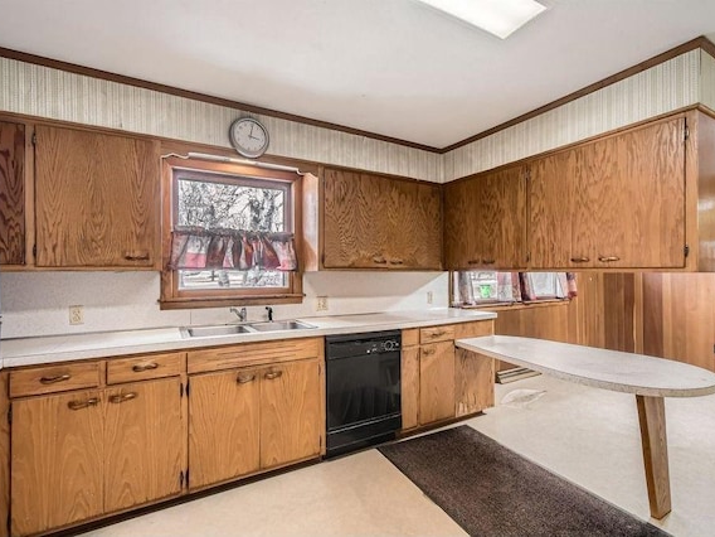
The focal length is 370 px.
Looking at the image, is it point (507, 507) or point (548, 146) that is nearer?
point (507, 507)

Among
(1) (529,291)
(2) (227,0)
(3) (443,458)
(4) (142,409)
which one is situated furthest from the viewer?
(1) (529,291)

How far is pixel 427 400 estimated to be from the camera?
3.03 meters

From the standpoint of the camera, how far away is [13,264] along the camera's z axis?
2.07 metres

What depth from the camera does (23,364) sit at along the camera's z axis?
1809mm

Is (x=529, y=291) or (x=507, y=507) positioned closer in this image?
(x=507, y=507)

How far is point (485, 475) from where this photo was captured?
2411mm

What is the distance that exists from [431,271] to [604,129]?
6.10 ft

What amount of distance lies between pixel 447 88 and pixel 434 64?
0.33 meters

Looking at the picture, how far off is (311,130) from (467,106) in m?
1.24

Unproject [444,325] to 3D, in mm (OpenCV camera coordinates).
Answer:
(752, 489, 3119)

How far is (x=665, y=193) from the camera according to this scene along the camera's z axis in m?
2.11

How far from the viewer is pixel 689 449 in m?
2.72

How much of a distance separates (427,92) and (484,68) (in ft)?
1.42

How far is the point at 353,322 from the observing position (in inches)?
116

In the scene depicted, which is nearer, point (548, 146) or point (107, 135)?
point (107, 135)

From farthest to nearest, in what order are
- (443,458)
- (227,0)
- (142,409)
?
(443,458) > (142,409) > (227,0)

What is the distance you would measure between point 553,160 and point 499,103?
1.94 feet

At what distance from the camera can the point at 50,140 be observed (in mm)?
2163

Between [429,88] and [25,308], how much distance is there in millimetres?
2919

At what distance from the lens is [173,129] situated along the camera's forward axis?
250 cm

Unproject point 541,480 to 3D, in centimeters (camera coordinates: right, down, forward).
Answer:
(119, 137, 234)

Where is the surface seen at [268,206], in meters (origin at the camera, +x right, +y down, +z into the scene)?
(-0.75, -0.53, 3.12)
